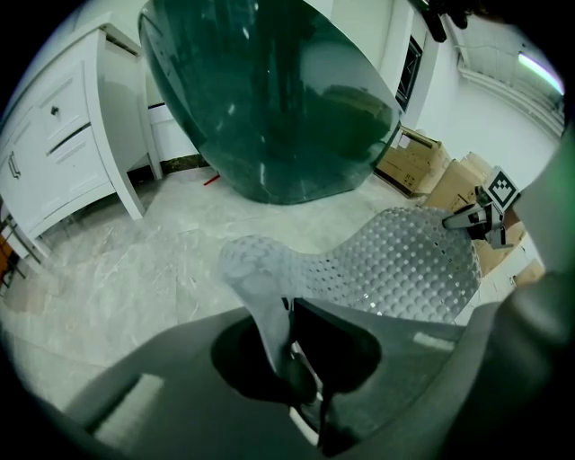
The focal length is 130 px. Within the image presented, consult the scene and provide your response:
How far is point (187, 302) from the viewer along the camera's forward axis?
10.07 inches

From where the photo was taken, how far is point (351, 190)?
30.85 inches

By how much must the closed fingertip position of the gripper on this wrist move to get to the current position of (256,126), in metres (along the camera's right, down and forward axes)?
(-0.083, -0.294, 0.152)

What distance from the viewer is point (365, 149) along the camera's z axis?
47.2cm

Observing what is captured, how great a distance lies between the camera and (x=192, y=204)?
0.494m

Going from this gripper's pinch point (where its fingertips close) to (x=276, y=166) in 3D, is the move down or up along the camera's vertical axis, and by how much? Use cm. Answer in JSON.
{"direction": "up", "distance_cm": 24.5}

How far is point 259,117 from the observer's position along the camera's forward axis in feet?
0.799

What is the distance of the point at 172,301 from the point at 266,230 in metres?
0.337

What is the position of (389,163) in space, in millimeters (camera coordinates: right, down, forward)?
(914, -615, 1001)

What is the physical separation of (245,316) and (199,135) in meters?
0.437

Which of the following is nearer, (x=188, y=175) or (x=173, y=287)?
(x=173, y=287)

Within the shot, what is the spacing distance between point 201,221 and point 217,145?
263mm

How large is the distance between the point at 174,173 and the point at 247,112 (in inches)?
30.78

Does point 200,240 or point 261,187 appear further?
point 261,187

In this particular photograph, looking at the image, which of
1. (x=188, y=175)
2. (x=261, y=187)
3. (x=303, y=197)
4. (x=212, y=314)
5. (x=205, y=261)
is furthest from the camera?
(x=188, y=175)

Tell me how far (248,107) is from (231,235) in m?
0.351

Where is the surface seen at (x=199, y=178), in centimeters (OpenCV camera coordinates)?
(-50.1, -29.5, 64.8)

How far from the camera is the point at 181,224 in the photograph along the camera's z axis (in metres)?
0.414

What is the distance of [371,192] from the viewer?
0.824 m

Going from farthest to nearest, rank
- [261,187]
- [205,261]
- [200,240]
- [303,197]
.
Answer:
[303,197] > [261,187] > [200,240] > [205,261]

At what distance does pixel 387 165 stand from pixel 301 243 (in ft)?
4.035

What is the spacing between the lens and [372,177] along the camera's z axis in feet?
3.558

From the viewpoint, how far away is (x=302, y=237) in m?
0.452

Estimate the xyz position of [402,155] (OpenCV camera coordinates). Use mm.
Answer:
(960, -638, 861)

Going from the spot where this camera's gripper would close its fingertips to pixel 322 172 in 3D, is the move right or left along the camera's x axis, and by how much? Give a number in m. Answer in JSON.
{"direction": "right", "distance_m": 0.114}

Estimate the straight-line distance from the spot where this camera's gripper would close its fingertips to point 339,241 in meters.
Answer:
0.396

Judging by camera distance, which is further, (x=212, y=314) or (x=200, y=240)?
(x=200, y=240)
